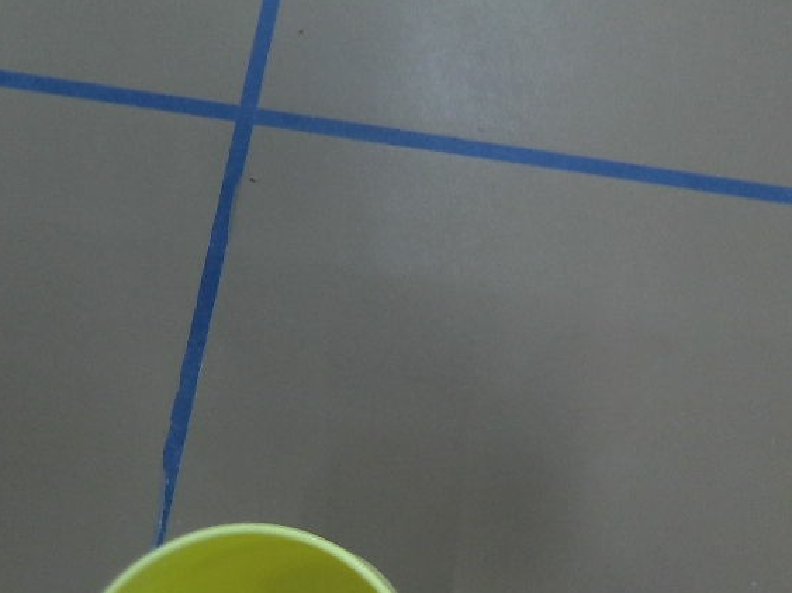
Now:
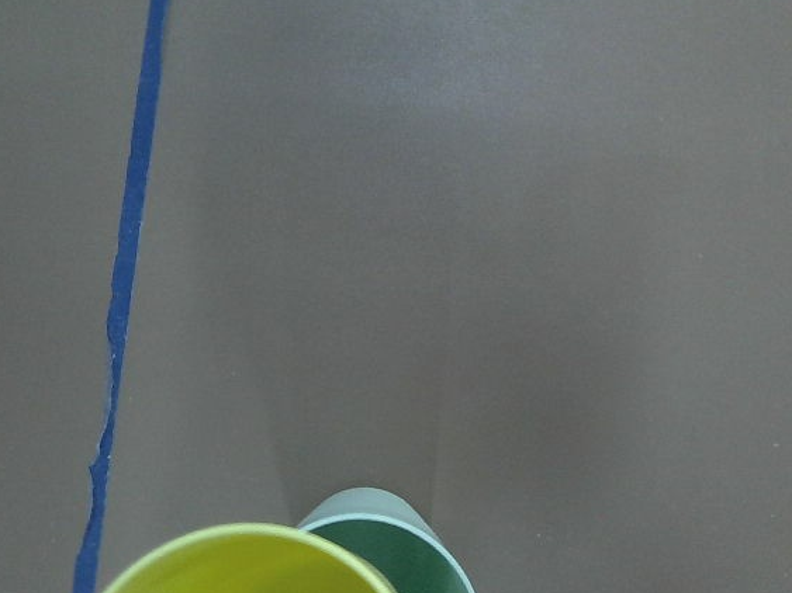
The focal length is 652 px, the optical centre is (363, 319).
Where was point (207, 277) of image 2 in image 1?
[255, 415]
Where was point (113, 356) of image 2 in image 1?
[166, 482]
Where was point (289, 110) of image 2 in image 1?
[333, 276]
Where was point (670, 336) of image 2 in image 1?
[656, 484]
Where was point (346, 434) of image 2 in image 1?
[370, 563]
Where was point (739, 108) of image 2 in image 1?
[708, 292]
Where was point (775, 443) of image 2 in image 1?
[751, 585]
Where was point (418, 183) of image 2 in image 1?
[440, 342]
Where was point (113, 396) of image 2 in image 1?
[163, 519]
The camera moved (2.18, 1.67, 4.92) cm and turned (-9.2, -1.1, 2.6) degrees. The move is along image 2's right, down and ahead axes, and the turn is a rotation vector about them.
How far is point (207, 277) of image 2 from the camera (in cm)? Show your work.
Match in image 1: (255, 415)
Lens distortion: small
With the camera's turn undone = (255, 415) rotated by (9.2, 1.1, -2.6) degrees = (271, 314)
Shift in x = 271 - 207 = 64 px
Pixels from centre = 271 - 363 = -92 px
Depth = (focal length * move right - pixels from centre * move ahead) / shift = (652 * 2.18 - (-92) * 4.92) / 64 = (1421.36 - (-452.64)) / 64 = 1874 / 64 = 29.3 cm
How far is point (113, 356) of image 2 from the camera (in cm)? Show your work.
Match in image 1: (166, 482)
Lens distortion: small
With the camera's turn undone = (166, 482) rotated by (9.2, 1.1, -2.6) degrees = (190, 382)
Shift in x = 190 - 113 = 77 px
Pixels from centre = 190 - 363 = -173 px
Depth = (focal length * move right - pixels from centre * move ahead) / shift = (652 * 2.18 - (-173) * 4.92) / 77 = (1421.36 - (-851.16)) / 77 = 2272.52 / 77 = 29.5 cm
